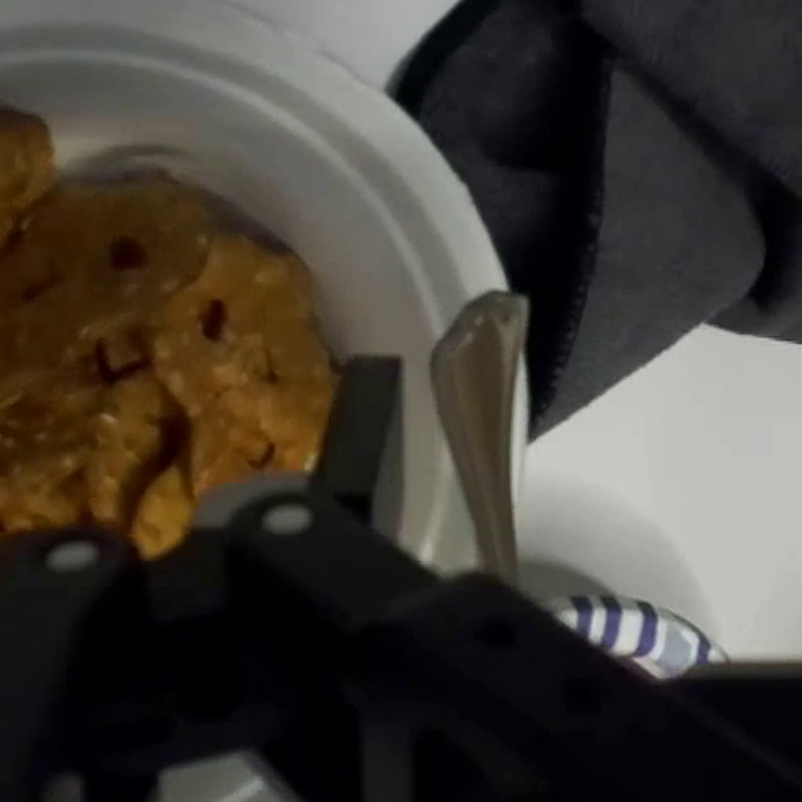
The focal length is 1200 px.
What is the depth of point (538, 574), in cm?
30.1
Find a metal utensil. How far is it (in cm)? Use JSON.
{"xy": [480, 348], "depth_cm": 18.9}
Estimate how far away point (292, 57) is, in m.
0.193
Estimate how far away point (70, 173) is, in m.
0.210
